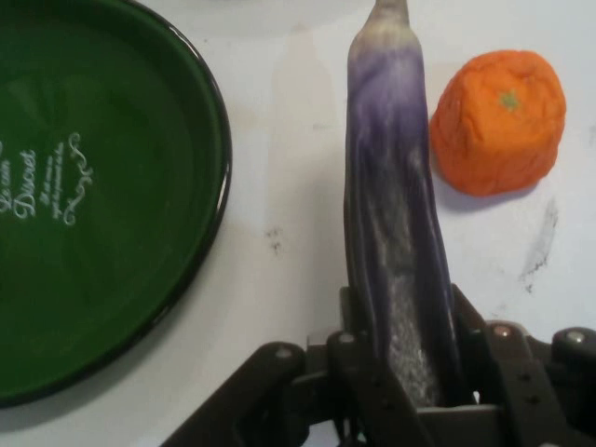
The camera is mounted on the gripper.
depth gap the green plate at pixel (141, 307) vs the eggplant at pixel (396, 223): 8.0cm
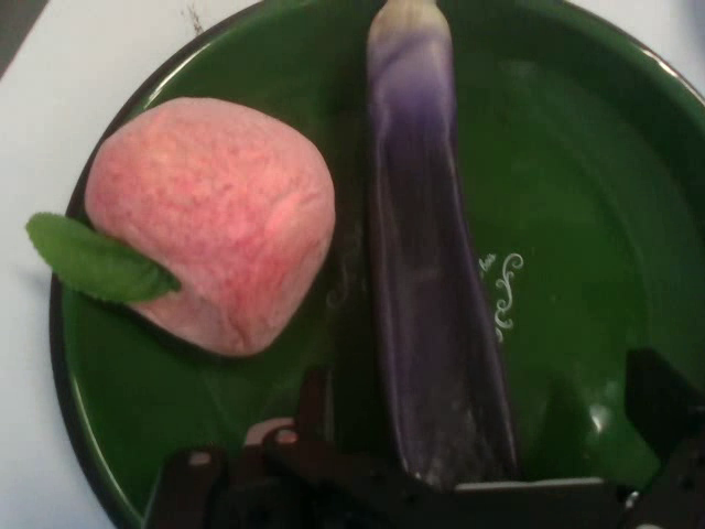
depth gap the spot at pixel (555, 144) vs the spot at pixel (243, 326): 6.3cm
